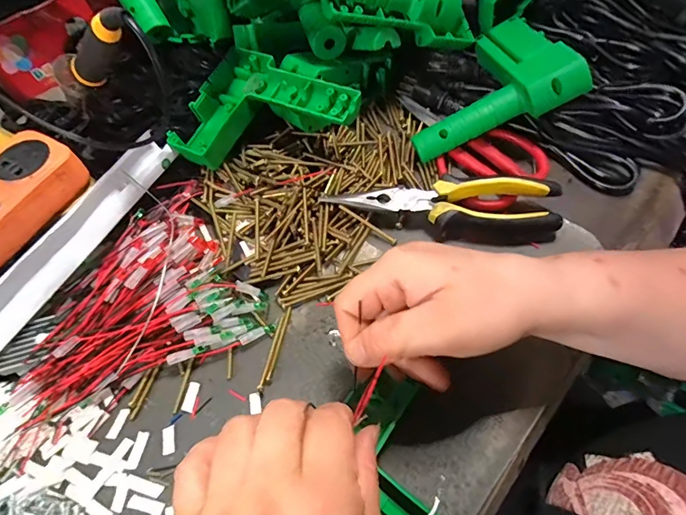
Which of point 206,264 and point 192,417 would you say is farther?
point 206,264

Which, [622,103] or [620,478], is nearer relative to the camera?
[620,478]

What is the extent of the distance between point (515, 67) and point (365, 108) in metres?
0.147

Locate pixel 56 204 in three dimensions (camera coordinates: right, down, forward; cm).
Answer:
(-22.6, -4.2, 32.6)

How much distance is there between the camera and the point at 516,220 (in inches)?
12.90

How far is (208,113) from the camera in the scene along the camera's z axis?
393mm

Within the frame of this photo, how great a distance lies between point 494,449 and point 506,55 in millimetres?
336

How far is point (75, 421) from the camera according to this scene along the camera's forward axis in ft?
0.936

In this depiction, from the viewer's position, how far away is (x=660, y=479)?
0.197 m

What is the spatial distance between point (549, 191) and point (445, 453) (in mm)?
220

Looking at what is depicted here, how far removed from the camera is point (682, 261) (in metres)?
0.235

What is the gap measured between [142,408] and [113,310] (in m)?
0.077

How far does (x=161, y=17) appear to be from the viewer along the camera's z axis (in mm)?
451

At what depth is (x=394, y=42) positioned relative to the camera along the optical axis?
1.242 feet

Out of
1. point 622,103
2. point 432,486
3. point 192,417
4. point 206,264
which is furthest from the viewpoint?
point 622,103

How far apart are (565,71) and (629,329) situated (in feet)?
0.754

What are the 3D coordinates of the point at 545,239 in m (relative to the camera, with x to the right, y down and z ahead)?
(0.168, -0.015, 0.342)

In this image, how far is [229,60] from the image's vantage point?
1.309ft

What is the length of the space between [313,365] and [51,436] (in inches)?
7.21

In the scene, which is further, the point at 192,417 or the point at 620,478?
the point at 192,417

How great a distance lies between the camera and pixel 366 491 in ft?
0.669

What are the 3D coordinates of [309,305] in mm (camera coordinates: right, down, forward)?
(-26, 37, 322)

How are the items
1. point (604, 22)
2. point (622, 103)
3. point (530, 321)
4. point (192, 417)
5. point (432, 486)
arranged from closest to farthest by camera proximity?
point (530, 321)
point (432, 486)
point (192, 417)
point (622, 103)
point (604, 22)
